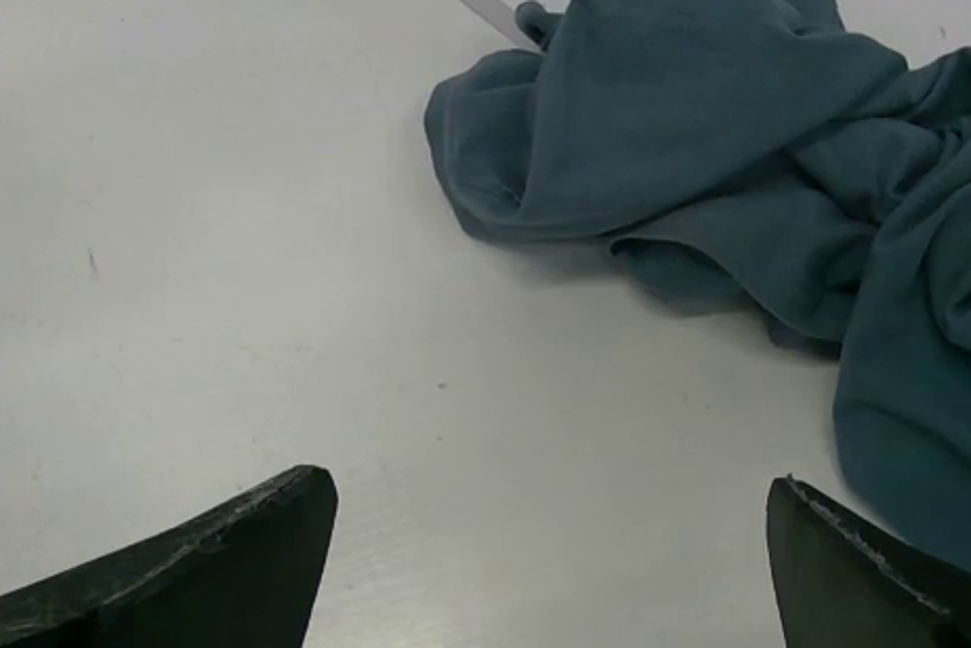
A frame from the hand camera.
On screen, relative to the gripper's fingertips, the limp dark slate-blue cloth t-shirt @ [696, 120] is higher.
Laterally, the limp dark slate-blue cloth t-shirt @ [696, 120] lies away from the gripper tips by 5 cm right.
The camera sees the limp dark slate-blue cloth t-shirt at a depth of 30 cm.
